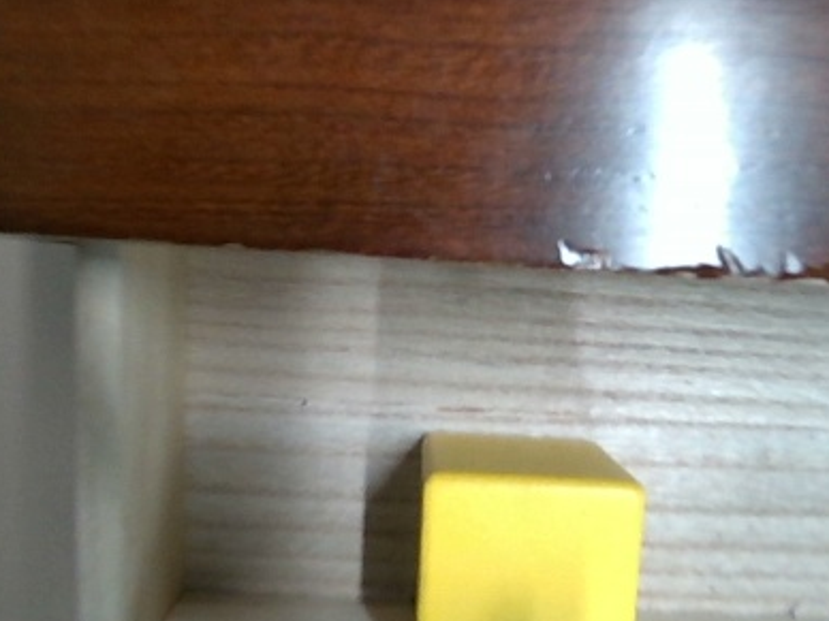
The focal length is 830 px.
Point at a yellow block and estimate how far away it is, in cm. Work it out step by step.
Position in the image: (530, 543)
Edges: (421, 558), (639, 567)
Size in the image = sqrt((639 - 421)^2 + (567 - 558)^2) = 218 px
True size ≈ 4.9 cm
Depth = focal length * true size / size in the image = 830 * 4.9 / 218 = 18.7 cm
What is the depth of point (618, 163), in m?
0.14
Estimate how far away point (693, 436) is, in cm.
23.1
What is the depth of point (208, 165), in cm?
13.6
